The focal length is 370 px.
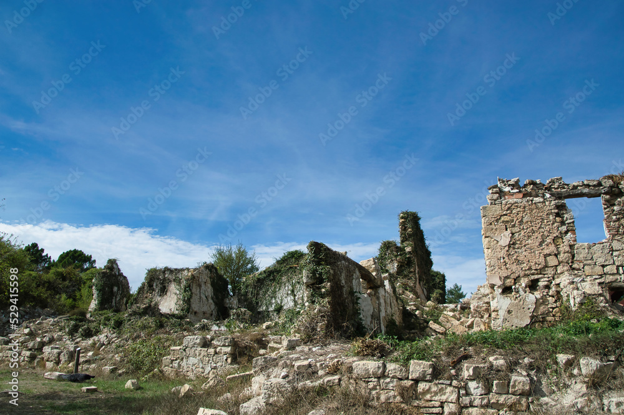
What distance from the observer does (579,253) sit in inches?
354

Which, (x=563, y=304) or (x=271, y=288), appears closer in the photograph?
(x=563, y=304)

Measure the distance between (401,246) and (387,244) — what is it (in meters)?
0.80

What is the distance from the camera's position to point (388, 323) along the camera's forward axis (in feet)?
46.1

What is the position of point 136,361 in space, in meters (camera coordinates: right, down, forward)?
(-5.62, 4.95, 11.75)

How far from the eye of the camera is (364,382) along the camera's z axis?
6.29m

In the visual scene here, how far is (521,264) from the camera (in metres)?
9.33

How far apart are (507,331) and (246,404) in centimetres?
495

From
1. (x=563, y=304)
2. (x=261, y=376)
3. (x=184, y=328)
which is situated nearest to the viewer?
(x=261, y=376)

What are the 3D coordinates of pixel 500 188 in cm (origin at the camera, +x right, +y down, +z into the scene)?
(513, -53, 998)

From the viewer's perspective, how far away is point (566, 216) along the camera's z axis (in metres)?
9.35

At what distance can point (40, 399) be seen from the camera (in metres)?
7.89

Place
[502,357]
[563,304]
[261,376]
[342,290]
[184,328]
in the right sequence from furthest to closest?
1. [184,328]
2. [342,290]
3. [563,304]
4. [261,376]
5. [502,357]

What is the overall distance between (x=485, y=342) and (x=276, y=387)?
3.78 metres

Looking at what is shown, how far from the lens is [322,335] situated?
9.41 metres

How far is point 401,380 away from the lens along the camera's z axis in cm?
605

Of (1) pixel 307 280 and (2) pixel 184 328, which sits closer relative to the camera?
(1) pixel 307 280

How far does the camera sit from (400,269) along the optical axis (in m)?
19.6

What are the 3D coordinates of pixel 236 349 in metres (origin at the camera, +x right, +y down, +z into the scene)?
(-2.08, 3.93, 10.14)

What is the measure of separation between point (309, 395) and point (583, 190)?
863 centimetres

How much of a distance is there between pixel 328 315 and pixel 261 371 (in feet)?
9.21

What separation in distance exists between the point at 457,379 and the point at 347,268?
5.98 meters
